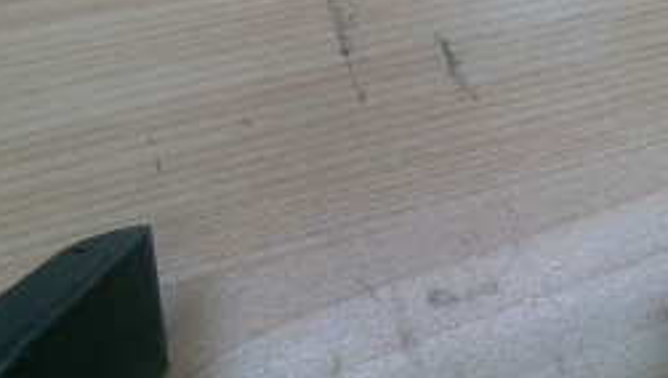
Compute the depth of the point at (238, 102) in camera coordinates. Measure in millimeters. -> ~122 mm
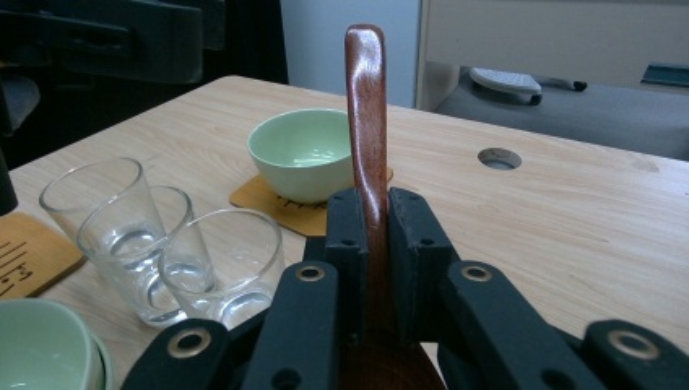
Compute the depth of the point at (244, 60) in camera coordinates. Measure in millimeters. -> ~1575 mm
